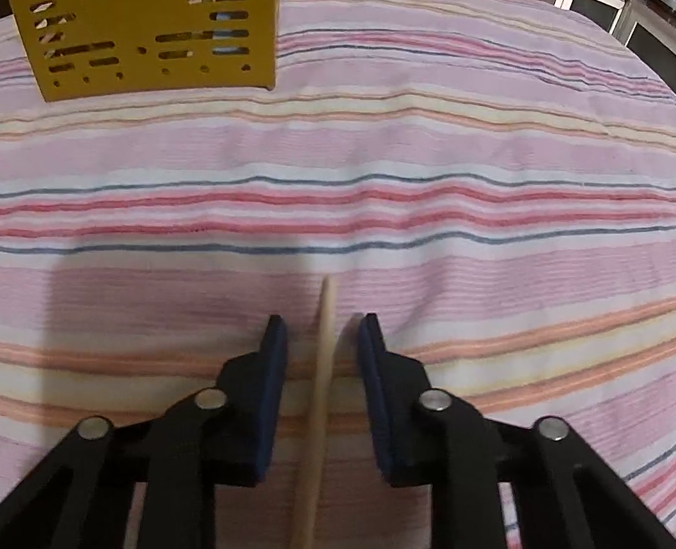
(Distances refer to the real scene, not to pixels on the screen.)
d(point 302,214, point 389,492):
10.1 centimetres
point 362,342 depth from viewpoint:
11.3 centimetres
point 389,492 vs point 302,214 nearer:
point 389,492
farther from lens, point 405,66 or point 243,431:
point 405,66
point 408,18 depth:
24.5 centimetres
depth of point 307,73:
19.8 centimetres
